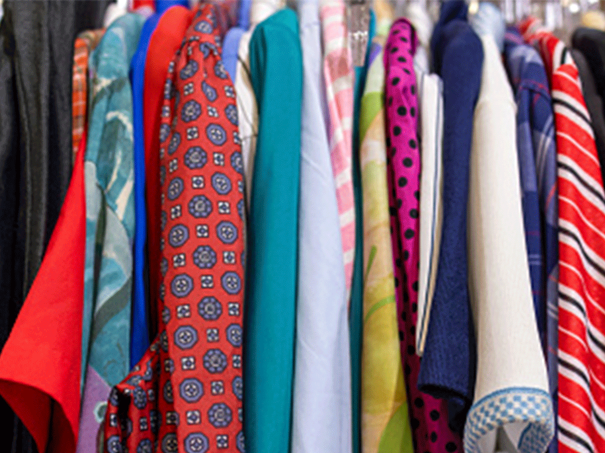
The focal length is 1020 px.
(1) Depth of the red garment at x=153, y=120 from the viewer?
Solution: The depth is 1004 mm.
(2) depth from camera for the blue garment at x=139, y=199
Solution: It's 970 mm away.
